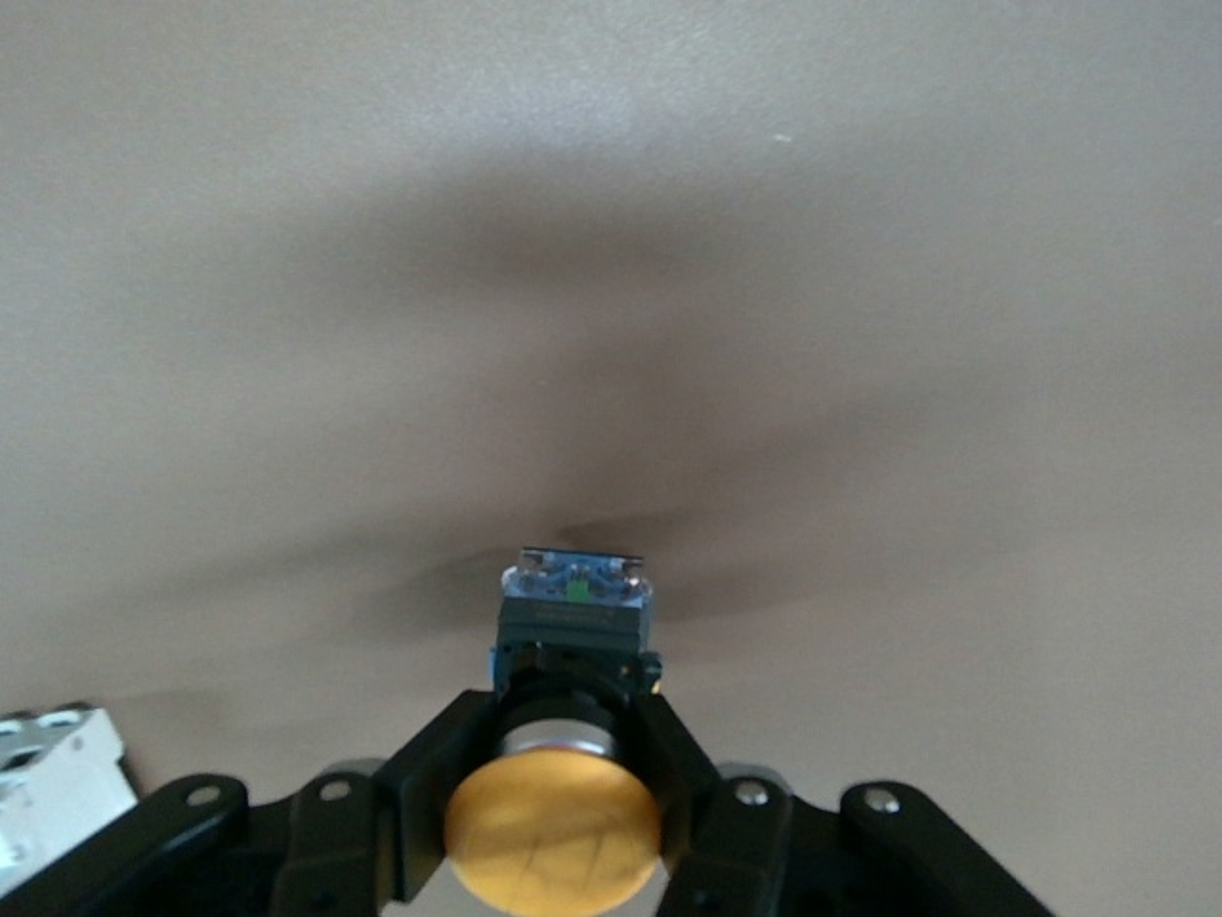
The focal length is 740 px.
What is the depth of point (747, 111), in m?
0.163
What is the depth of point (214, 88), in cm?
15.8
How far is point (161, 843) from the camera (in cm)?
9.4
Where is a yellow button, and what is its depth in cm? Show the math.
Location: (554, 831)
Edge pixels: (445, 832), (659, 832)
Size in the image = 659 - 445 = 214 px
True size ≈ 3.1 cm
Depth = focal length * true size / size in the image = 740 * 3.1 / 214 = 10.7 cm
